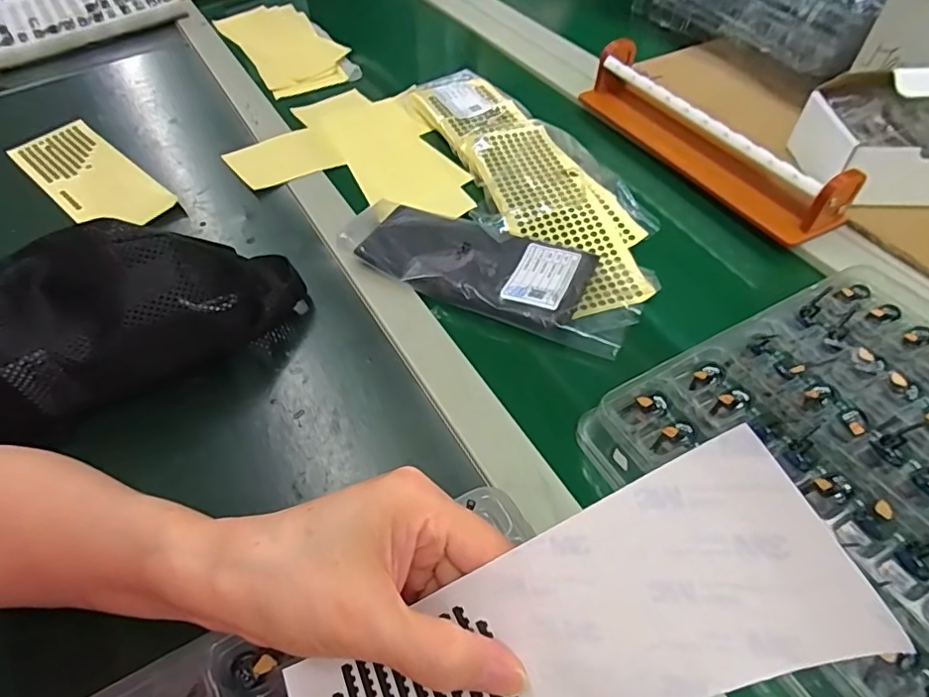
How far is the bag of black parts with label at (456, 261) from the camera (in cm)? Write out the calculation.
Edges: (348, 233), (582, 298)
Real size ≈ 20.6 cm
Size in pixels = sqrt((582 - 348)^2 + (298 - 233)^2) = 243 px
Focal length ≈ 550 px
Distance from the camera = focal length * real size / size in pixels = 550 * 20.6 / 243 = 46.6 cm
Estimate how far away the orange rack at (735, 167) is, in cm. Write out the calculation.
Edges: (594, 80), (844, 222)
Real size ≈ 27.8 cm
Size in pixels = sqrt((844 - 594)^2 + (222 - 80)^2) = 288 px
Distance from the camera = focal length * real size / size in pixels = 550 * 27.8 / 288 = 53.1 cm
